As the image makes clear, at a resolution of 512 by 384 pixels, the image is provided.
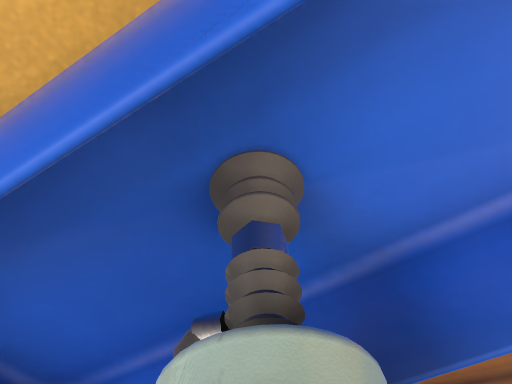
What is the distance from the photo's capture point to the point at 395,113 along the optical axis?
0.369ft

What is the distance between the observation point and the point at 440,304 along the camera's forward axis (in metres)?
0.12

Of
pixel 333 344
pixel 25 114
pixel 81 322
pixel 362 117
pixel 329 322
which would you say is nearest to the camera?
pixel 333 344

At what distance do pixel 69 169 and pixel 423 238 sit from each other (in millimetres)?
100

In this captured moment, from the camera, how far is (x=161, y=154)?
118 mm

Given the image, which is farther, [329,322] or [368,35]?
[329,322]

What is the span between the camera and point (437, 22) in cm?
9.9

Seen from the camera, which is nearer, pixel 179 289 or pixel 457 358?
pixel 457 358

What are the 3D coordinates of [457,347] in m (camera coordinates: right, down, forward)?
(0.049, 0.038, 0.115)

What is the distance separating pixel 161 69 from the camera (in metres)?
0.06

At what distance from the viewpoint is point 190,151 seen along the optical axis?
11.7 cm

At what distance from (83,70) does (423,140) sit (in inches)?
3.15

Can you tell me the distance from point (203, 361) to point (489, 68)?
0.287ft

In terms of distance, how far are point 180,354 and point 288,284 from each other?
29mm

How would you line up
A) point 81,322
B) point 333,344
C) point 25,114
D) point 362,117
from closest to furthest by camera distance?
point 333,344, point 25,114, point 362,117, point 81,322

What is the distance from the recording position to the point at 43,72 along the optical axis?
0.410 feet

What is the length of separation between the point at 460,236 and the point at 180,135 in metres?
0.08

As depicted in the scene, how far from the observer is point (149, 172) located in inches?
4.77

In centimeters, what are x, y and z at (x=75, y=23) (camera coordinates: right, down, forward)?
(-4.5, -4.2, 11.7)

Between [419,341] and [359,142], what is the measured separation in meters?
0.05

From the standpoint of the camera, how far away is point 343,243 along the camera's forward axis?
141mm

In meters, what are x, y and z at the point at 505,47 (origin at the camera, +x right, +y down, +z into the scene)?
(0.054, -0.031, 0.103)

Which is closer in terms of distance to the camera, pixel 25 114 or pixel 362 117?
pixel 25 114
